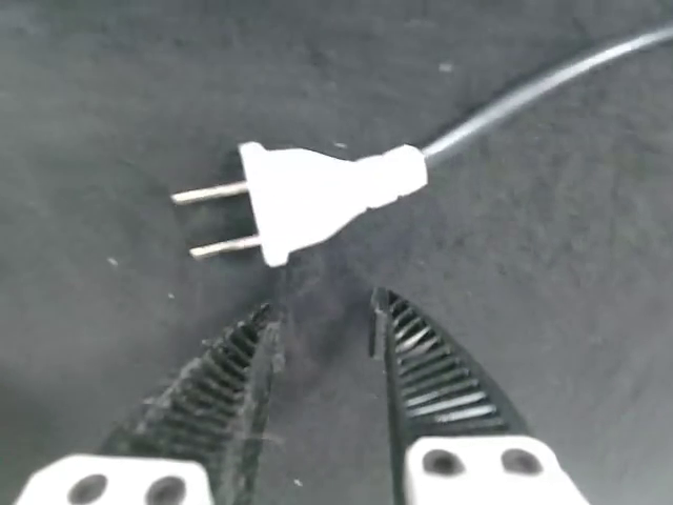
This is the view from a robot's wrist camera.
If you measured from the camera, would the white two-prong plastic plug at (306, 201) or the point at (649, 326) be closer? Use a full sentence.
Between the white two-prong plastic plug at (306, 201) and the point at (649, 326), the lens is nearest to the white two-prong plastic plug at (306, 201).
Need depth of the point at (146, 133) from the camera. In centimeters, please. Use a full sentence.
The picture puts the point at (146, 133) at a depth of 9.2 cm.
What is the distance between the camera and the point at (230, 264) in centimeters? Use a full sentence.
Measured from the camera, the point at (230, 264) is 11.0 cm away.
